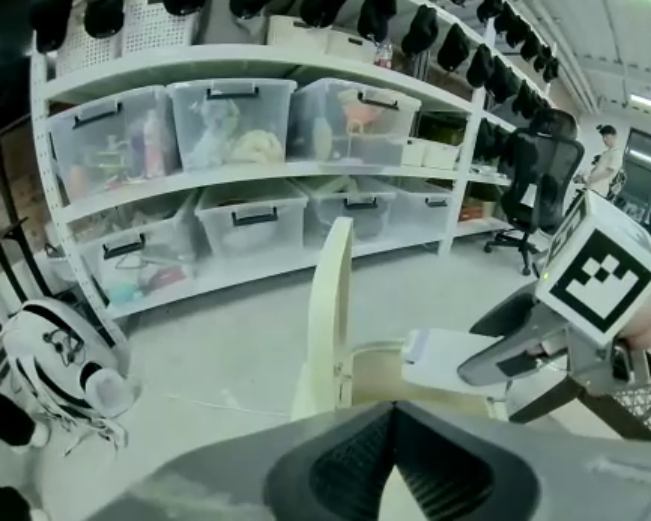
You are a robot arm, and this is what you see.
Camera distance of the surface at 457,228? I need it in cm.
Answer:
152.1
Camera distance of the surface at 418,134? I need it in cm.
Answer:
161.8
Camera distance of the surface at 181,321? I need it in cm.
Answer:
101.9
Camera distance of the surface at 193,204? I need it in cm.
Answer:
96.8
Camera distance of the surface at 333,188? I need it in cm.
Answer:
119.0
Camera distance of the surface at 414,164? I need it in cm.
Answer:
111.2
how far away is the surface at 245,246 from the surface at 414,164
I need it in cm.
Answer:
91.8
